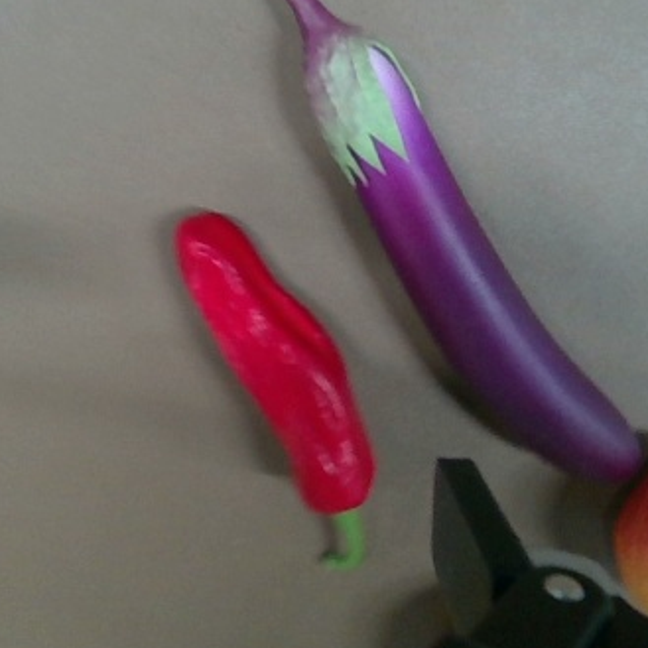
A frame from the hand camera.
Query: If the image were flipped left-to-right, on which side of the red chili pepper at (276, 347) would the purple eggplant be, left or right?
Result: left
Query: Which direction, right or left, in the image should the red chili pepper at (276, 347) be carried to place it onto the purple eggplant?
Result: right
